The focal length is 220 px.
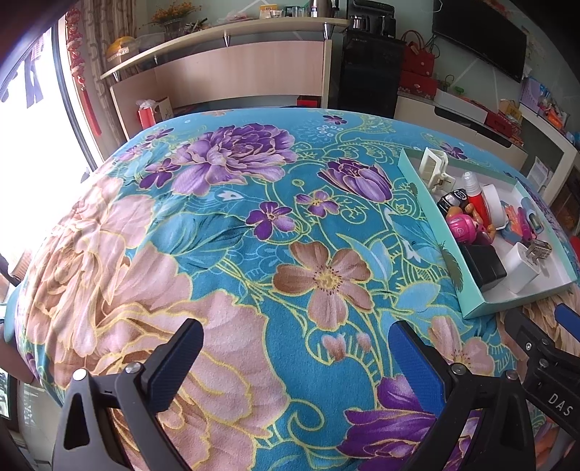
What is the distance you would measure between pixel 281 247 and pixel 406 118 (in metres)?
1.379

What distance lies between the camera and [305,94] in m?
1.153

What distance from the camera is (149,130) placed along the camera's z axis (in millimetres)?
385

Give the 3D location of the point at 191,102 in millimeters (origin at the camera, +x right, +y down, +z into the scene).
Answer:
(-736, -1101, 1194)

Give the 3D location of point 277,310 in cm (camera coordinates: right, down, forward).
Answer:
(-1.1, 3.8, 15.1)

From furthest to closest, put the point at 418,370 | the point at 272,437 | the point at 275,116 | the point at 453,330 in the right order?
the point at 275,116 → the point at 453,330 → the point at 272,437 → the point at 418,370

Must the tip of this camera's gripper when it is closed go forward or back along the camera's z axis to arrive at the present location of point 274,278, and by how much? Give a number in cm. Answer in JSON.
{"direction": "forward", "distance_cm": 3.5}

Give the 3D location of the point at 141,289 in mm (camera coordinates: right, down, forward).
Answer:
(-131, 29, 157)

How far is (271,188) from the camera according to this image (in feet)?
0.757

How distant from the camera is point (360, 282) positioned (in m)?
0.164

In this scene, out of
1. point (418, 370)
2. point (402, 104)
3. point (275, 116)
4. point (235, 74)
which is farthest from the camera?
point (235, 74)

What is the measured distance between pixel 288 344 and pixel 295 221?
10.8 cm

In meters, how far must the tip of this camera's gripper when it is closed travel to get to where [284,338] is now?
0.023

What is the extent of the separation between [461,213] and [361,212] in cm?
10.4

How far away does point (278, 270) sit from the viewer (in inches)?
6.69

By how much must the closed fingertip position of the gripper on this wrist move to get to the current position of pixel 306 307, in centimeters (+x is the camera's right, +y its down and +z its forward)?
(0.8, 0.2, 2.2)

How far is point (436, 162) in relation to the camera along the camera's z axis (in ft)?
0.675

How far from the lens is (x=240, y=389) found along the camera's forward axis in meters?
0.119

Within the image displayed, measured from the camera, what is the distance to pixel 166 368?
69 mm

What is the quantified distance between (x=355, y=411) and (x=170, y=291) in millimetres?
160

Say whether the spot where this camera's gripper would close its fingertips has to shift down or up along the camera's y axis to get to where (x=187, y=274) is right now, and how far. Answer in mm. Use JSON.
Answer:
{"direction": "up", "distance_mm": 20}

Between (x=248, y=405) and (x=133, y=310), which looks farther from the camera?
(x=133, y=310)

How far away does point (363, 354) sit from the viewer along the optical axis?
0.131 meters

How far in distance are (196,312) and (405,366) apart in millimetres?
139

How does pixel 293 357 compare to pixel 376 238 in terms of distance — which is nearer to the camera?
pixel 293 357

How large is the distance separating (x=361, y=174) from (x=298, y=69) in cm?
128.1

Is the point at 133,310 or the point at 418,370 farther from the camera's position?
the point at 133,310
